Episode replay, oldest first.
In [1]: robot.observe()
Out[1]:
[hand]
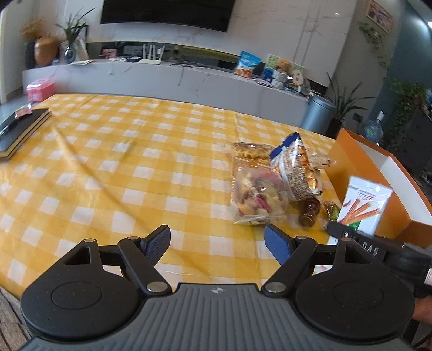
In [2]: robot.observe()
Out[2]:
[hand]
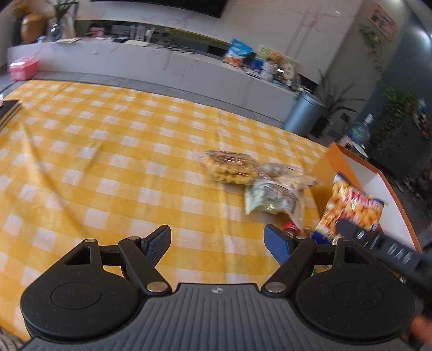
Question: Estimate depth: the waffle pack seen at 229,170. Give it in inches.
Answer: roughly 12.4 inches

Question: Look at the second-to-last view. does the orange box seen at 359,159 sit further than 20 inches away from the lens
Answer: no

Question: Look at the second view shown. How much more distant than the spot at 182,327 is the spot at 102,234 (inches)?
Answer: roughly 6.4 inches

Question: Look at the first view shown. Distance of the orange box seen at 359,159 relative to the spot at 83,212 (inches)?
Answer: roughly 18.6 inches

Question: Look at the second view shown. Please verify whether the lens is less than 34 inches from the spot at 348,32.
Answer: no

